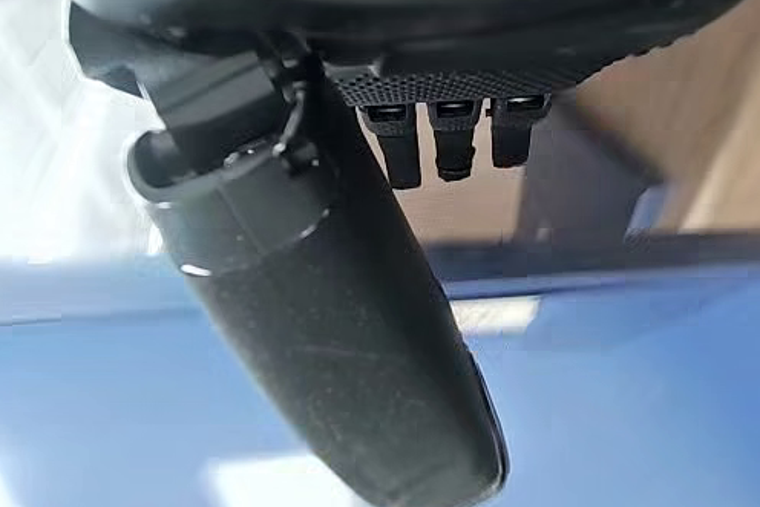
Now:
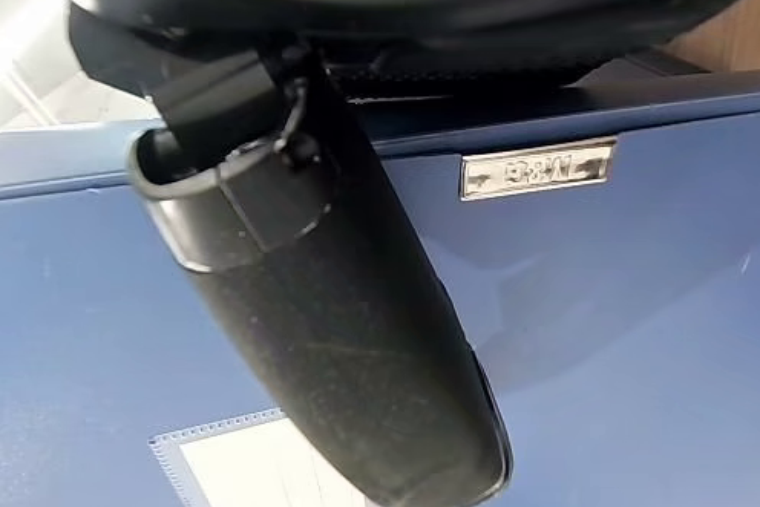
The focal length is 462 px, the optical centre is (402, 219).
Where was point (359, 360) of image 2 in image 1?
on the gripper
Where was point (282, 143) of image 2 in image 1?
on the gripper
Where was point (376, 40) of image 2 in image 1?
on the gripper
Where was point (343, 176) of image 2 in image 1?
on the gripper
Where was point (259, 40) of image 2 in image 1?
on the gripper
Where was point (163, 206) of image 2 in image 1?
on the gripper
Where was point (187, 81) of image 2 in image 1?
on the gripper
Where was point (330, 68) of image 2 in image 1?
on the gripper
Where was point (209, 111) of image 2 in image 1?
on the gripper
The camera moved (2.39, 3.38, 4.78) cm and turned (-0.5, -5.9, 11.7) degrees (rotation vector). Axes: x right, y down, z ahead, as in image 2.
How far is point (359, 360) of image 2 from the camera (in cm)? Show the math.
Same point in image 1: it moves with the camera, so can't triangulate
Estimated depth ≈ 6.4 cm
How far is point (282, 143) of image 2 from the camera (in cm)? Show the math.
Same point in image 1: it moves with the camera, so can't triangulate
Estimated depth ≈ 5.2 cm
